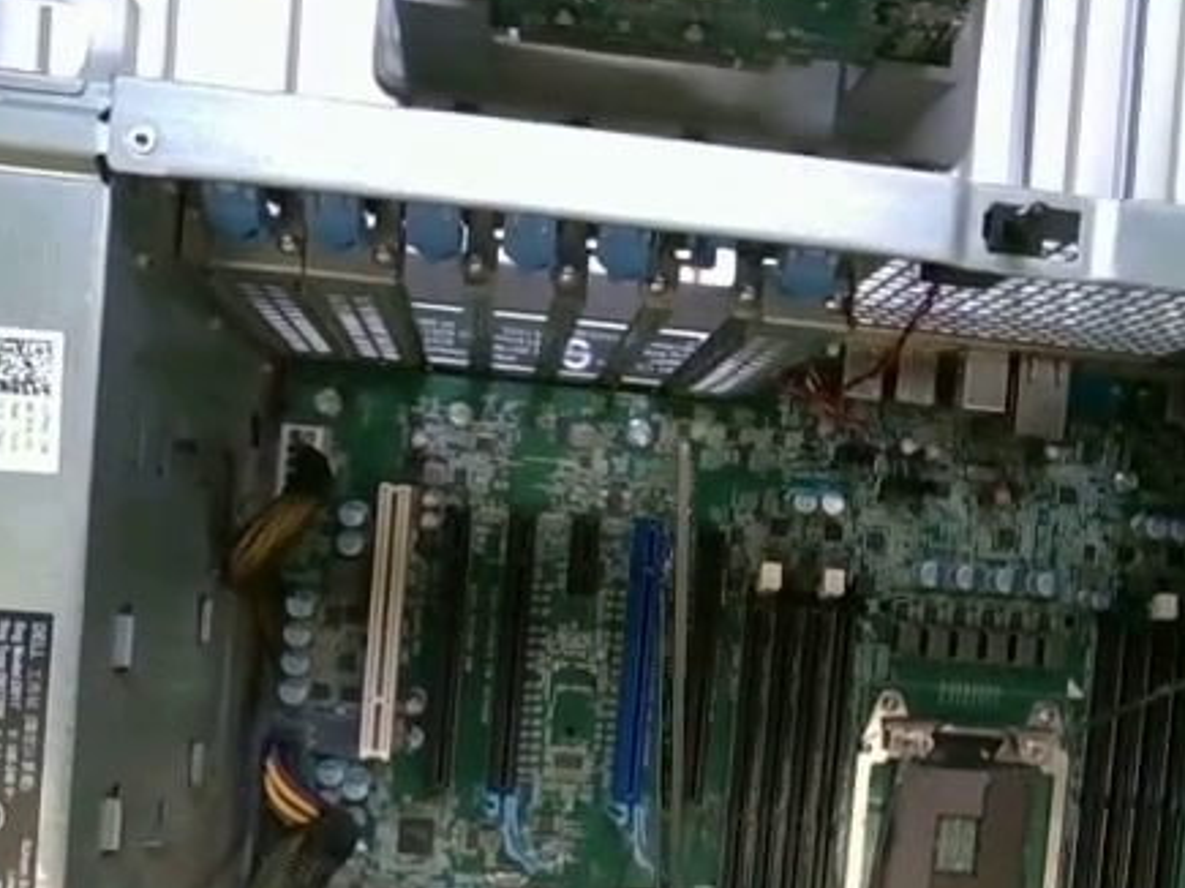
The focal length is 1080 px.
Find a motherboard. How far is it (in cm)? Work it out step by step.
Location: (764, 646)
Opposite edges: (279, 700), (1088, 693)
Size in pixels = sqrt((1088 - 279)^2 + (700 - 693)^2) = 809 px
True size: about 27.1 cm
Distance from the camera = focal length * true size / size in pixels = 1080 * 27.1 / 809 = 36.2 cm
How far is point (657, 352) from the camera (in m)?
0.291
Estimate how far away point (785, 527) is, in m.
0.354
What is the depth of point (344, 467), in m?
0.341
